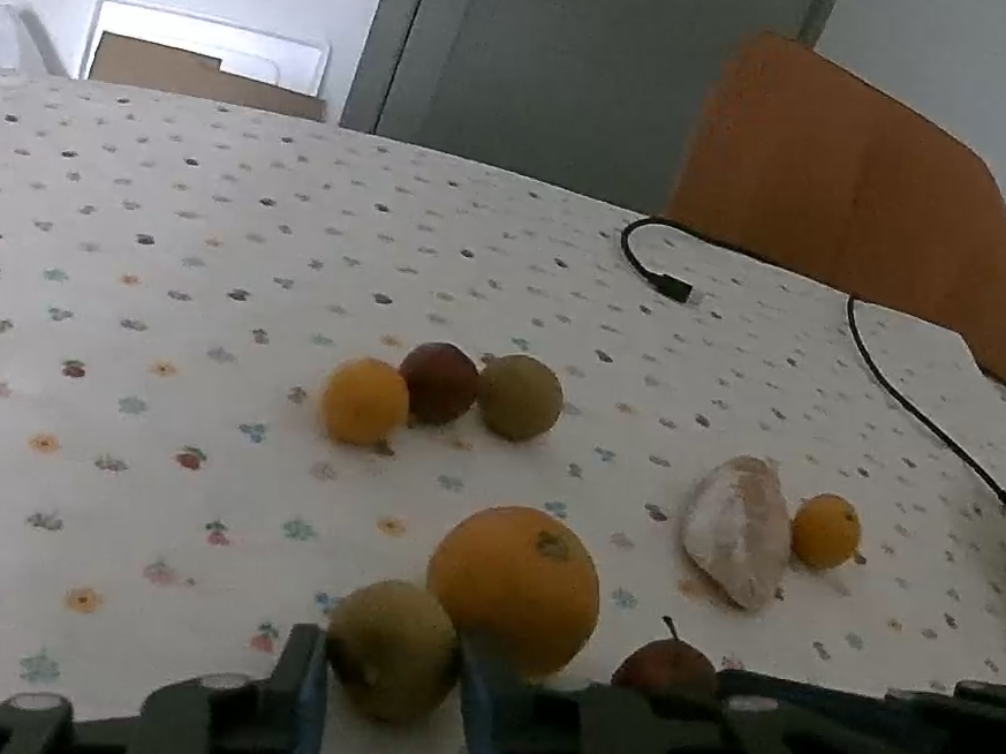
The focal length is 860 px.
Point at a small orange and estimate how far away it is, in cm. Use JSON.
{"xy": [826, 529], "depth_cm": 26.5}
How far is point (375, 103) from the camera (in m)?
1.627
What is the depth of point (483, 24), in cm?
154.2
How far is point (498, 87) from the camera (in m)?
1.623
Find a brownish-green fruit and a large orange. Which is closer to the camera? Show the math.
Brownish-green fruit: pixel (392, 643), depth ~ 15.3 cm
Large orange: pixel (513, 577), depth ~ 17.8 cm
Depths: 15.3 < 17.8
Closer: brownish-green fruit
